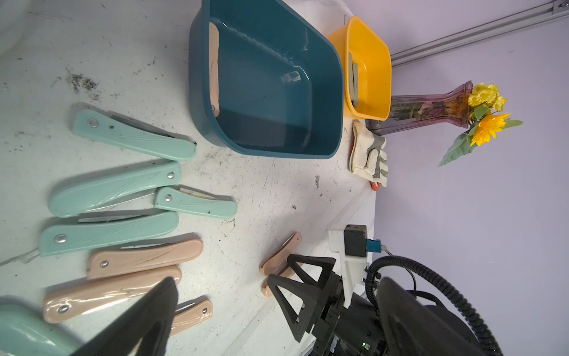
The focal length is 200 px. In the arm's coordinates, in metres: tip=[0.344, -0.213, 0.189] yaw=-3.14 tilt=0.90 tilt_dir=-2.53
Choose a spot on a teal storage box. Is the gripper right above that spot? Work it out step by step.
Teal storage box: pixel (279, 66)
Where the gripper would land: (168, 227)
Gap right in the image ≈ 0.160 m
Gap up in the image ≈ 0.213 m
Image right, in the arm's axes = (cos(yaw), sin(yaw)) = (cos(-3.14), sin(-3.14)) = (-1.000, -0.002)
Image up, in the arm's axes = (-sin(yaw), cos(yaw)) = (0.002, -1.000)
Move = gap right * image right + gap up * image up = 0.160 * (-1.000, -0.002) + 0.213 * (0.002, -1.000) = (-0.160, -0.213) m
Target = tip + move = (0.344, -0.213) + (-0.160, -0.213) = (0.184, -0.426) m
Distance to move = sqrt((-0.160)^2 + (-0.213)^2) = 0.266 m
Lined up (within 0.02 m)? 0.266 >= 0.02, so no
